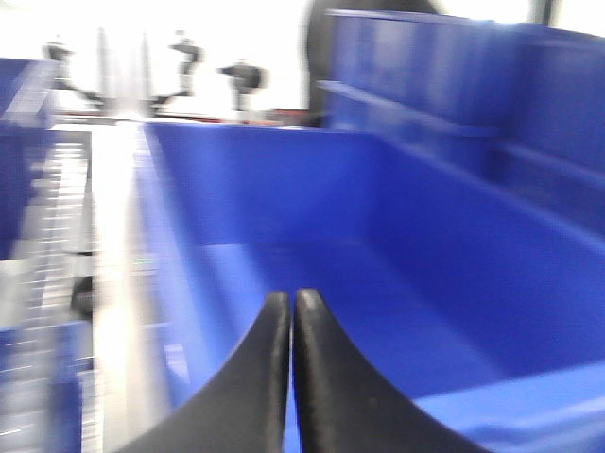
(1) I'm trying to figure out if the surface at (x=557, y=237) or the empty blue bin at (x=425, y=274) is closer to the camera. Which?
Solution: the surface at (x=557, y=237)
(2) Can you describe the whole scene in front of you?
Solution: A large, open blue container with nothing visible inside fills much of the view, and a thin dark vertical piece stands in front of it at the bottom. More blue, bin-like objects are on the right and left, along with pale metallic structures on the left. The background is bright and blurry, with some dark shapes near the top.
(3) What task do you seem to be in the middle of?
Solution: Possibly reaching into a blue bin
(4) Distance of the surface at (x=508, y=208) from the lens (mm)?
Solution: approx. 451 mm
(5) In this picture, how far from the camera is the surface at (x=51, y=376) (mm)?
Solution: approx. 437 mm
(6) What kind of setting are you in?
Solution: A bright indoor work area, perhaps a warehouse
